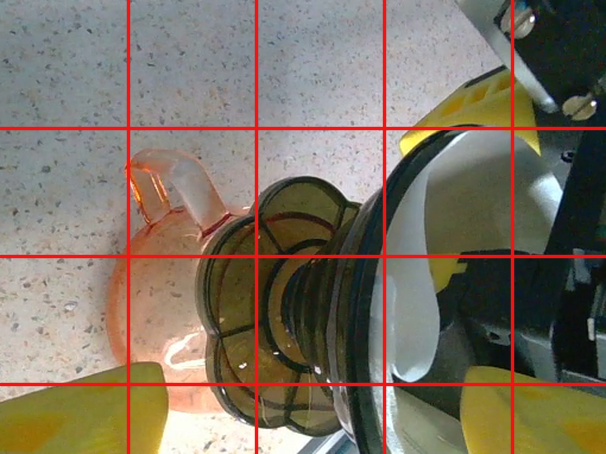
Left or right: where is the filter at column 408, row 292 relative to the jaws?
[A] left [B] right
[B] right
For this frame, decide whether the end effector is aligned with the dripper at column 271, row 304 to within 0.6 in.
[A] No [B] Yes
[A] No
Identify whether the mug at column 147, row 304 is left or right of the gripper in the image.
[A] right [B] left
[B] left
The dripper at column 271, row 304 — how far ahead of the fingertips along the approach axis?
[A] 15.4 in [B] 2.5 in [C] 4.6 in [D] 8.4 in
[B] 2.5 in
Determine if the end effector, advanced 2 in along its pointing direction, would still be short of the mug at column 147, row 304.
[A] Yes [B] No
[A] Yes
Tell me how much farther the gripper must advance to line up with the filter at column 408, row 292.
0.5 in
